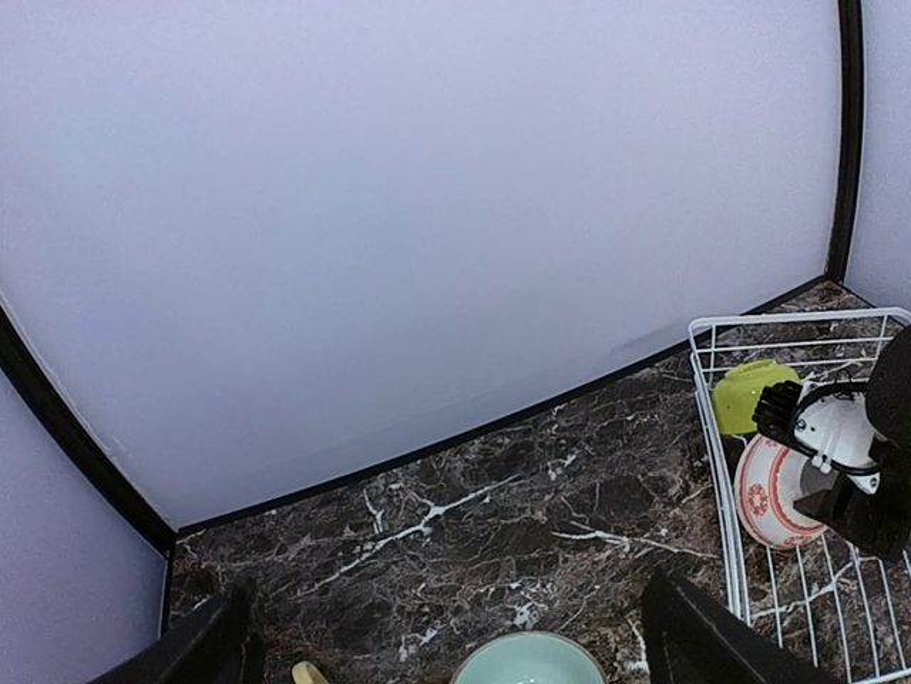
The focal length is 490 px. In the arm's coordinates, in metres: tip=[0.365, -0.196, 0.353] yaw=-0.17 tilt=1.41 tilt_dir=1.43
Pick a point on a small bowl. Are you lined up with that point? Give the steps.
Small bowl: pixel (527, 656)
Spot straight below the gripper: below the image
Error right in the image ≈ -0.001 m
Error up in the image ≈ 0.090 m
Image right, in the arm's axes = (cos(yaw), sin(yaw)) = (cos(-0.17), sin(-0.17)) = (0.986, -0.169)
Image up, in the arm's axes = (-sin(yaw), cos(yaw)) = (0.169, 0.986)
Move = error right × image right + error up × image up = -0.001 × (0.986, -0.169) + 0.090 × (0.169, 0.986) = (0.014, 0.089) m
New position = tip + move = (0.365, -0.196) + (0.014, 0.089) = (0.379, -0.107) m
Distance to move = √(0.014² + 0.089²) = 0.090 m
Lined up (within 0.02 m)? 0.090 ≥ 0.02, so no
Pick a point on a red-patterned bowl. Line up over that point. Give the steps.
Red-patterned bowl: pixel (766, 478)
Spot straight below the gripper: below the image
Error right in the image ≈ 0.215 m
Error up in the image ≈ 0.166 m
Image right, in the arm's axes = (cos(yaw), sin(yaw)) = (cos(-0.17), sin(-0.17)) = (0.986, -0.169)
Image up, in the arm's axes = (-sin(yaw), cos(yaw)) = (0.169, 0.986)
Move = error right × image right + error up × image up = 0.215 × (0.986, -0.169) + 0.166 × (0.169, 0.986) = (0.240, 0.127) m
New position = tip + move = (0.365, -0.196) + (0.240, 0.127) = (0.605, -0.069) m
Distance to move = √(0.240² + 0.127²) = 0.272 m
Already lined up (within 0.02 m)? 0.272 ≥ 0.02, so no
